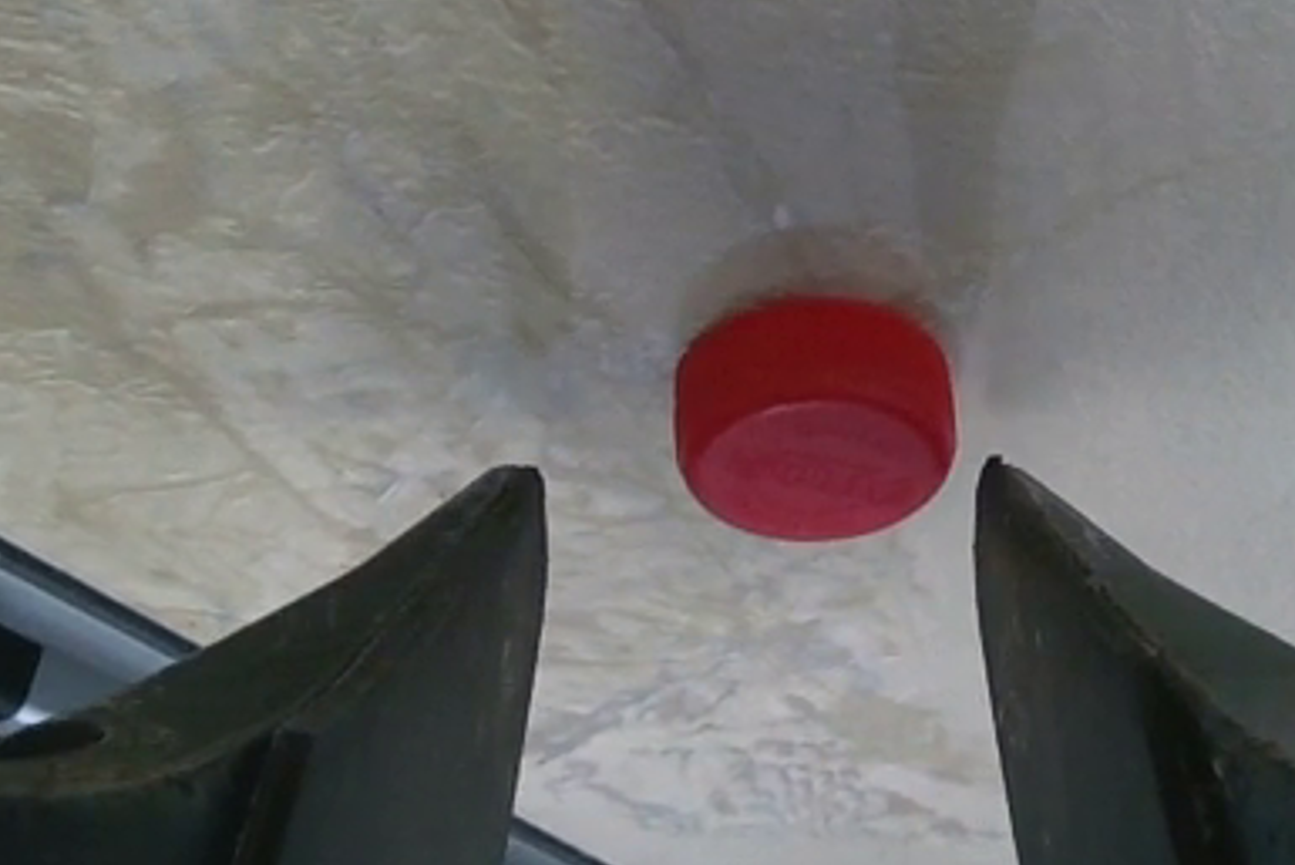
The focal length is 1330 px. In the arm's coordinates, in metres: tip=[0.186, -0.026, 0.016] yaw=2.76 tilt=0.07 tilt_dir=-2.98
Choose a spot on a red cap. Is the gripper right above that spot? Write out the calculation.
Red cap: pixel (812, 405)
Going straight down, the gripper lands at: (754, 485)
Offset right in the image ≈ 0.006 m
Offset up in the image ≈ 0.013 m
Image right, in the arm's axes = (cos(yaw), sin(yaw)) = (cos(2.76), sin(2.76)) = (-0.928, 0.372)
Image up, in the arm's axes = (-sin(yaw), cos(yaw)) = (-0.372, -0.928)
Move = offset right × image right + offset up × image up = 0.006 × (-0.928, 0.372) + 0.013 × (-0.372, -0.928) = (-0.010, -0.010) m
Goal = tip + move = (0.186, -0.026) + (-0.010, -0.010) = (0.176, -0.036) m
Length of the move = √((-0.010)² + (-0.010)²) = 0.014 m
Lined up (within 0.02 m)? 0.014 < 0.02, so yes
